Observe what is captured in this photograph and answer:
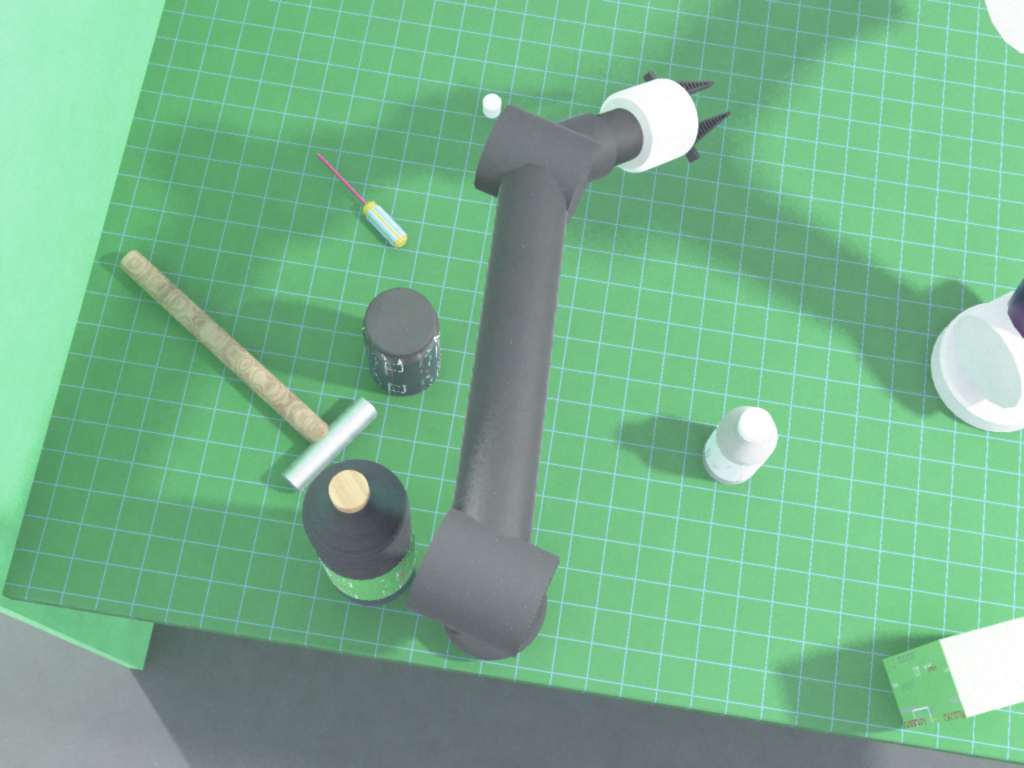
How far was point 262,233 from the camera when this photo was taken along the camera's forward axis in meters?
1.417

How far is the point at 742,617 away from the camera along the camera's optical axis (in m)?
1.313

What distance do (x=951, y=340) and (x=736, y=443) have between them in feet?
0.931

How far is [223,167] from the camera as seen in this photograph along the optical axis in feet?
4.718

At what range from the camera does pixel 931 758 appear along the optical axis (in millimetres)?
1888

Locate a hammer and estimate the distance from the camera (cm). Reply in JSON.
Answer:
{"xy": [257, 377], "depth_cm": 134.1}

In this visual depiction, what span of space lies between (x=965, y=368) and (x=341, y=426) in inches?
24.64

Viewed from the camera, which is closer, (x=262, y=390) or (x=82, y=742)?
(x=262, y=390)

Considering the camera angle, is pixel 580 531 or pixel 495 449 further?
pixel 580 531

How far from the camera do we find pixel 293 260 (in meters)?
1.409

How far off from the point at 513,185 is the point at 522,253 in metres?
0.076

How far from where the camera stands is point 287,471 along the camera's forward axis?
131.5 centimetres

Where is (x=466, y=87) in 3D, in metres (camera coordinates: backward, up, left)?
(-1.479, 0.328, 0.050)

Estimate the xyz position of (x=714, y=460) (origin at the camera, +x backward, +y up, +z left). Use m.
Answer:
(-1.316, -0.075, -0.199)

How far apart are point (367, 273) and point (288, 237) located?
0.094m

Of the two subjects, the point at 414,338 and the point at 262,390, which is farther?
the point at 262,390

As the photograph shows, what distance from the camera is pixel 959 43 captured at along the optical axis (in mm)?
1522

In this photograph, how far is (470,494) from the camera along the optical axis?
968 mm

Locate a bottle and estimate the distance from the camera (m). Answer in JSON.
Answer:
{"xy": [739, 445], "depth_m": 1.260}
